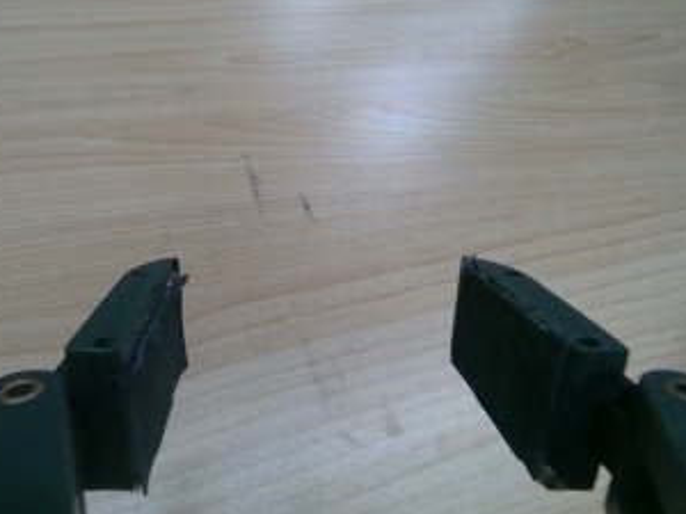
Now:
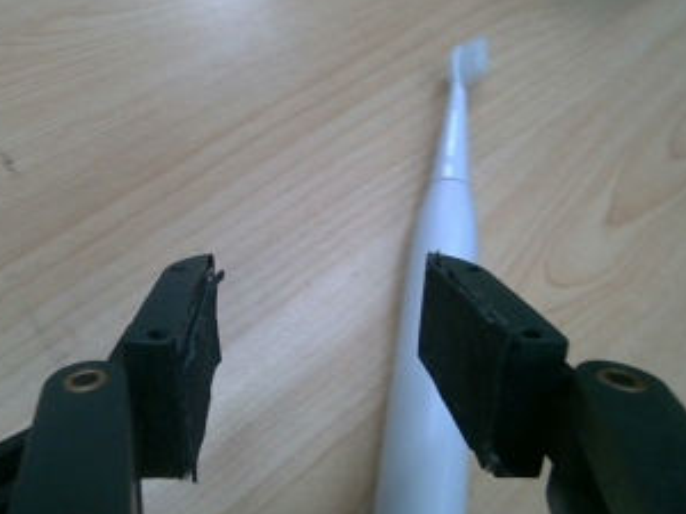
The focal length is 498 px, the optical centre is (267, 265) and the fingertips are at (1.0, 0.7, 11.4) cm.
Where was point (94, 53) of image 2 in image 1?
[391, 143]
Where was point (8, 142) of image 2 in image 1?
[309, 191]
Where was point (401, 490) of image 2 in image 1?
out of view
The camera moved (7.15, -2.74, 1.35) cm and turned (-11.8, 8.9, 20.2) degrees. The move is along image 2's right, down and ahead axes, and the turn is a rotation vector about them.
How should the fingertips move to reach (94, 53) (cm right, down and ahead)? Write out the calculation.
Match in image 1: (391, 143)
Lens distortion: small
With the camera's turn undone = (391, 143) rotated by (11.8, -8.9, -20.2) degrees = (248, 7)
Parallax in x = 248 - 94 = 154 px
Pixels from centre = 248 - 267 = -19 px
Depth = (focal length × move right - pixels from centre × move ahead) / parallax = (498 × 7.15 - (-19) × 1.35) / 154 = (3560.7 - (-25.65)) / 154 = 3586.35 / 154 = 23.3 cm
Right of the camera = (x - centre x) × depth / focal length = (94 - 267) × 23.3 / 498 = -8.1 cm
Down from the camera = (y - centre y) × depth / focal length = (53 - 265) × 23.3 / 498 = -9.9 cm
From the fingertips = (right, down, depth) - fingertips = (-8.1, -9.9, 23.3) - (1.0, 0.7, 11.4) = (-9.1, -10.6, 11.9) cm
Between the fingers? no
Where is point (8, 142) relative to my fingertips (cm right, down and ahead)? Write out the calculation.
Match in image 1: (309, 191)
Lens distortion: small
With the camera's turn undone = (309, 191) rotated by (11.8, -8.9, -20.2) degrees = (184, 86)
Parallax in x = 184 - 8 = 176 px
Pixels from centre = 184 - 267 = -83 px
Depth = (focal length × move right - pixels from centre × move ahead) / parallax = (498 × 7.15 - (-83) × 1.35) / 176 = (3560.7 - (-112.05)) / 176 = 3672.75 / 176 = 20.9 cm
Right of the camera = (x - centre x) × depth / focal length = (8 - 267) × 20.9 / 498 = -10.9 cm
Down from the camera = (y - centre y) × depth / focal length = (142 - 265) × 20.9 / 498 = -5.2 cm
From the fingertips = (right, down, depth) - fingertips = (-10.9, -5.2, 20.9) - (1.0, 0.7, 11.4) = (-11.9, -5.9, 9.5) cm
Between the fingers? no
